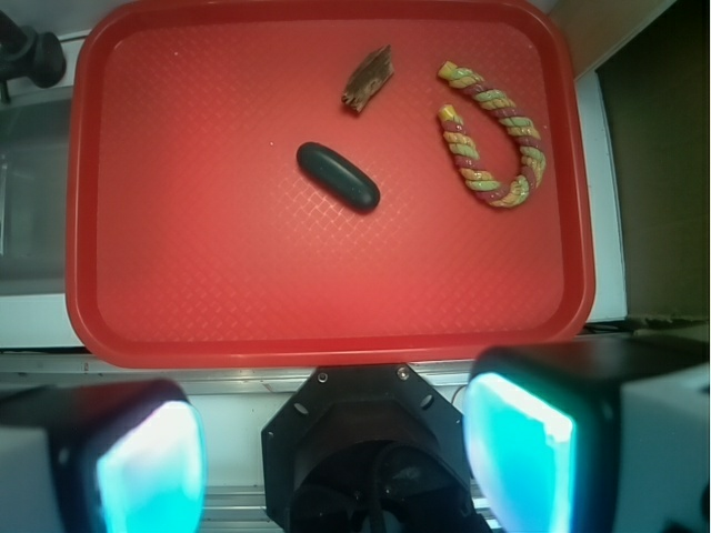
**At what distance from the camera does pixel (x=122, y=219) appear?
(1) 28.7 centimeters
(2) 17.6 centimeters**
1

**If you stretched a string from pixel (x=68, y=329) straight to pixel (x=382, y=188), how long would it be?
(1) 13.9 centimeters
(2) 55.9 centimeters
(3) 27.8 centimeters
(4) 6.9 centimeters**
3

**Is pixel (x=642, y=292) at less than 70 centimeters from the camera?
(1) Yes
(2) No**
1

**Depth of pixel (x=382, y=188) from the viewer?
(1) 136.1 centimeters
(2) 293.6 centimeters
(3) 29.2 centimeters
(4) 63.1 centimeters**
3

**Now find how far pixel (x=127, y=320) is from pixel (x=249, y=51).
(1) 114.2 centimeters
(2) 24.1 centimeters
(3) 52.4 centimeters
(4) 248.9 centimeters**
2

